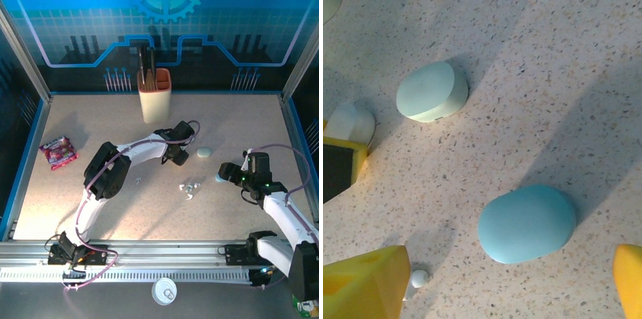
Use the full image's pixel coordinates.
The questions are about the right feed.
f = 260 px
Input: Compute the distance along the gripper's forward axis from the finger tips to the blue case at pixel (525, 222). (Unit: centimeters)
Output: around 5 centimeters
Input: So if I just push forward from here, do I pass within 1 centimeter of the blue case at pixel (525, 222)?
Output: no
